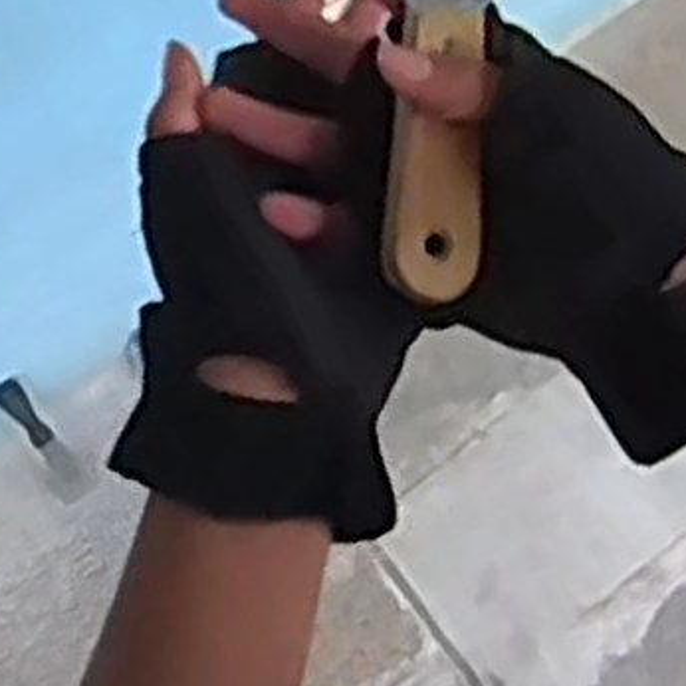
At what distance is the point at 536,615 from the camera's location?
5.486ft

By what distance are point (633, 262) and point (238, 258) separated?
124 mm

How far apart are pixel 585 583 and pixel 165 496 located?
125.4 cm

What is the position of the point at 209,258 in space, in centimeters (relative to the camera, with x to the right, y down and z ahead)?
(-4.3, -2.7, 48.4)

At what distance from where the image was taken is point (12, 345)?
1530 millimetres

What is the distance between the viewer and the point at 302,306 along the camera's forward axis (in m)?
0.484

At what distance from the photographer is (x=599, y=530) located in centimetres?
168.0

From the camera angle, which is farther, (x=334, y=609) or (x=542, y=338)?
(x=334, y=609)

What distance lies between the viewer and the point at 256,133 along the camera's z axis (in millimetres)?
500

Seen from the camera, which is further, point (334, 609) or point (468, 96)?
point (334, 609)

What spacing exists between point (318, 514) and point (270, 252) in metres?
0.084

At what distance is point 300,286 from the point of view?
48.7 cm

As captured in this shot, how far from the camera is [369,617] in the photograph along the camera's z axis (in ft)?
5.496

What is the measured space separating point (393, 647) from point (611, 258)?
1.240m

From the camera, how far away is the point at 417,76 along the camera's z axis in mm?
470

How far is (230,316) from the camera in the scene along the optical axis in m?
0.482

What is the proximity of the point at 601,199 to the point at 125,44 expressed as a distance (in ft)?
2.440

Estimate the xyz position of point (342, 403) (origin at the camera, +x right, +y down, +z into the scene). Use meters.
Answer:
(0.000, 0.019, 0.485)

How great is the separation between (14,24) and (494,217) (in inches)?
26.92

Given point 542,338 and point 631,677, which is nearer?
point 542,338

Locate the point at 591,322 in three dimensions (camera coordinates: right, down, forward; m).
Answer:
(0.081, -0.007, 0.500)
